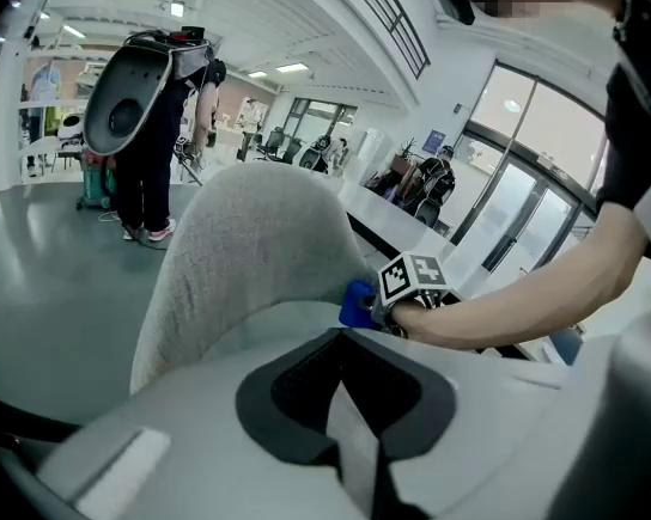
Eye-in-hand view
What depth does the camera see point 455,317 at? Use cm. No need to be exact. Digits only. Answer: 18
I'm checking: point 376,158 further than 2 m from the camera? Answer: yes
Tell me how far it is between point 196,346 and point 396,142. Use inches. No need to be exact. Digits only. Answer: 159
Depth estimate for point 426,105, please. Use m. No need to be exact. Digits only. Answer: 2.46
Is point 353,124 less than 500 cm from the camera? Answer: yes
